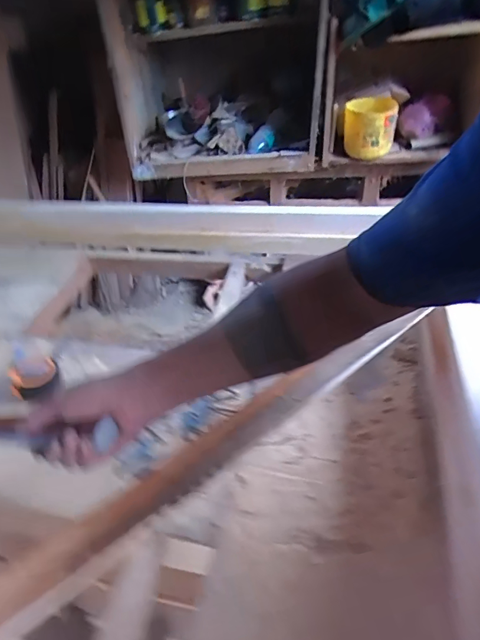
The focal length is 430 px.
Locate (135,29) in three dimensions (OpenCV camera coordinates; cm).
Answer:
(-38.9, -107.9, 154.8)

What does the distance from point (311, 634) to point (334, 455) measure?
0.205 meters

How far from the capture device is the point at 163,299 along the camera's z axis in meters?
2.307

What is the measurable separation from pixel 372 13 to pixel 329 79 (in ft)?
0.737

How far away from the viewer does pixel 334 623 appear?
443 mm

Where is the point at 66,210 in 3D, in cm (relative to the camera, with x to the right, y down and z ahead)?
(-42.0, -26.5, 101.9)

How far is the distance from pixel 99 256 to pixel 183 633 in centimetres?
86.3

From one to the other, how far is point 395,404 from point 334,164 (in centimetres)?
123.8

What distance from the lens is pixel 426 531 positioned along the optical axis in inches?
19.65

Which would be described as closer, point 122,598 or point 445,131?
point 122,598

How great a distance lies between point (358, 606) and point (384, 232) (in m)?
0.377

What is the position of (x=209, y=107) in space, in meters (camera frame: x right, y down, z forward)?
(-0.134, -0.927, 1.842)

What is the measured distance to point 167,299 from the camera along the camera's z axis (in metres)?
2.311

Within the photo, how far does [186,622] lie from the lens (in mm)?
435

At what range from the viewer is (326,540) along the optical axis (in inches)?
19.74

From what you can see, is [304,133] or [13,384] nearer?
[13,384]

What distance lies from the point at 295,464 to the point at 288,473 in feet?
0.056

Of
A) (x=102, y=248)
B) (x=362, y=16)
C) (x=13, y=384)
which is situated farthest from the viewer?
(x=362, y=16)

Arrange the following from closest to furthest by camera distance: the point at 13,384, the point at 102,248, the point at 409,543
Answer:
the point at 409,543
the point at 13,384
the point at 102,248

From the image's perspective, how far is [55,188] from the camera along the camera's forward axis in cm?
236.9

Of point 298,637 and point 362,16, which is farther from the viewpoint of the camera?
point 362,16

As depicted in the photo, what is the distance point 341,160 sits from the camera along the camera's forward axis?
1.620 m

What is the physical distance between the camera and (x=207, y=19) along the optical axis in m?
1.490
